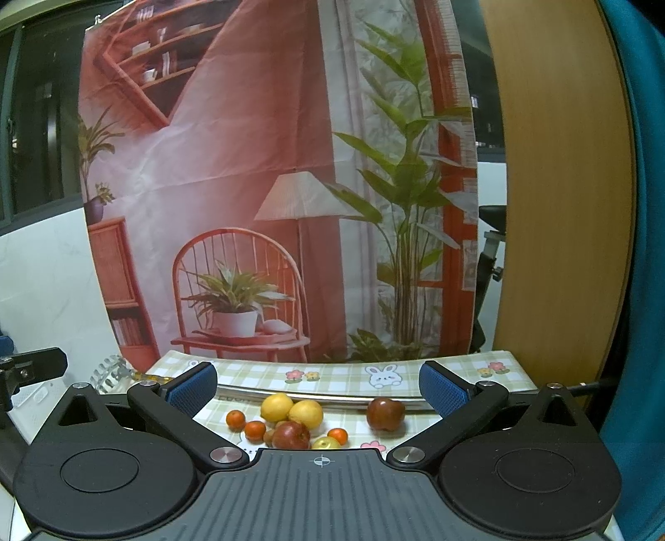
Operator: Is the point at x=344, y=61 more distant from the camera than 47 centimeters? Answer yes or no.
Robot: Yes
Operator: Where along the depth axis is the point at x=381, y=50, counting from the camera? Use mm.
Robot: Around 625 millimeters
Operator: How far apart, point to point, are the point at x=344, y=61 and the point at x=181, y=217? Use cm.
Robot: Around 62 centimeters
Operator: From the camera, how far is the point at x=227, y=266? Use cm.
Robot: Around 86 centimeters
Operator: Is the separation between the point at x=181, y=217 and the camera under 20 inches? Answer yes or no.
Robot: No
